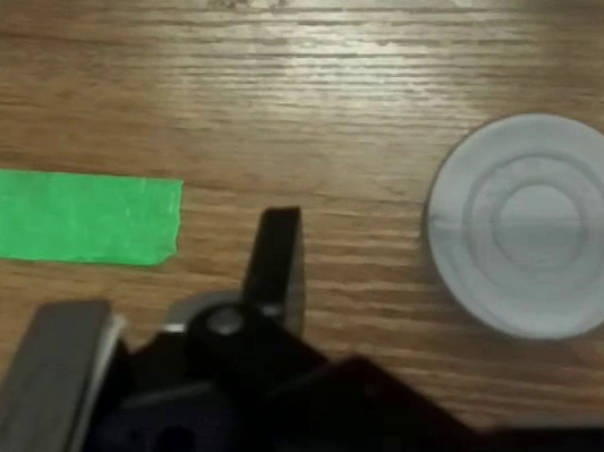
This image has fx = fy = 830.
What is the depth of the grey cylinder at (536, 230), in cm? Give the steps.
Physical size ~ 4.4 cm
Edges: (488, 326), (589, 126)
Size in the image = sqrt((589 - 488)**2 + (326 - 126)**2) = 224 px
Depth = focal length * physical size / size in the image = 830 * 4.4 / 224 = 16.3 cm
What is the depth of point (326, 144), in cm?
23.4
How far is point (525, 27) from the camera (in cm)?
23.6
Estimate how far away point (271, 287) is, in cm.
12.6
